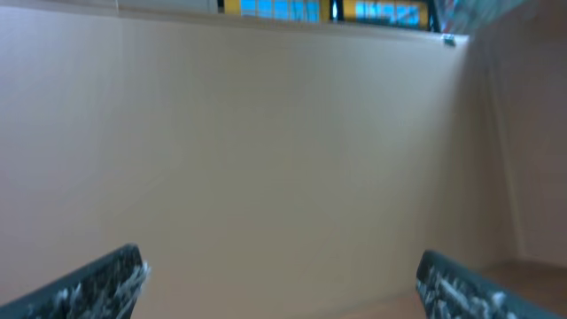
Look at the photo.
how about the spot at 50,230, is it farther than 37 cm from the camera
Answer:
yes
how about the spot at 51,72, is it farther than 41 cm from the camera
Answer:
yes
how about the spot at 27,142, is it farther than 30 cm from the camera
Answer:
yes
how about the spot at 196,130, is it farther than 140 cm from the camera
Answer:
no
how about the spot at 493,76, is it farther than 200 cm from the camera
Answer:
no
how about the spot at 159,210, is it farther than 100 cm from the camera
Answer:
no
